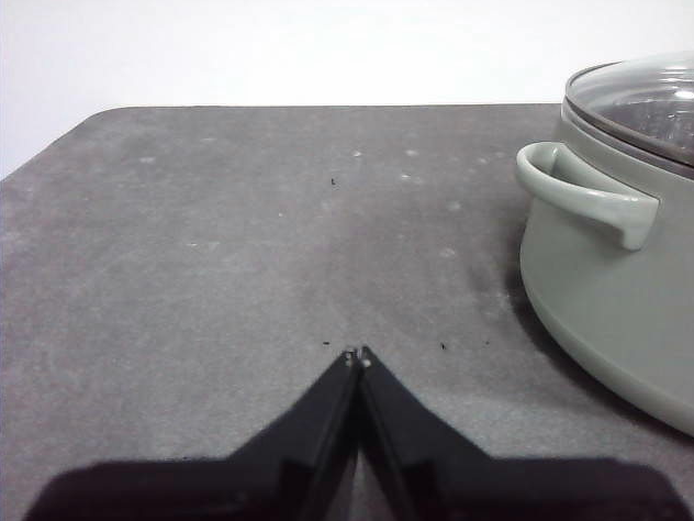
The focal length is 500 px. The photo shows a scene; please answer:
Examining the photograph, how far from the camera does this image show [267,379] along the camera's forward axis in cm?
27.5

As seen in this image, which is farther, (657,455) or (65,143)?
(65,143)

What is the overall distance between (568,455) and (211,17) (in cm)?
67.8

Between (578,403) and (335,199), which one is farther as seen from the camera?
(335,199)

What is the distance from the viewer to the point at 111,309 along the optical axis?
33.1cm

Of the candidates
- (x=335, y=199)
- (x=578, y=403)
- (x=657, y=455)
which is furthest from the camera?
(x=335, y=199)

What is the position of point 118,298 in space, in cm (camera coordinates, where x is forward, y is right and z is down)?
(34.1, -15.4, 2.6)

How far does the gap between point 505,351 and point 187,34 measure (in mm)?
620

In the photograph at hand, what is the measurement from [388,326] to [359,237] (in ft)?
0.375

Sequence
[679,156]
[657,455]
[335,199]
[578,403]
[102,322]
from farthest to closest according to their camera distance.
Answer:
1. [335,199]
2. [102,322]
3. [578,403]
4. [657,455]
5. [679,156]

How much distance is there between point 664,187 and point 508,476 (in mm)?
191

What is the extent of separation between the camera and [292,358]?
11.38 inches

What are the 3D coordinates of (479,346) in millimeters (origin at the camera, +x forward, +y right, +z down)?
(294, 79, 51)

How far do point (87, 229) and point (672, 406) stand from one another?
0.427 metres

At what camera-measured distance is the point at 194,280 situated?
0.358 m

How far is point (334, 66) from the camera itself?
2.360 feet

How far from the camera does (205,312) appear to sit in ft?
1.071

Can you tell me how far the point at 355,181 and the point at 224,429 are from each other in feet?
1.023

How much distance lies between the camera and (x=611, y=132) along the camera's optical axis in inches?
8.74

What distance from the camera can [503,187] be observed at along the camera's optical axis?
488 mm

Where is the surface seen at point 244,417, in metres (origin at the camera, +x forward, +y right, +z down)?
(0.254, -0.052, 0.079)

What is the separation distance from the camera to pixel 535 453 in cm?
23.0
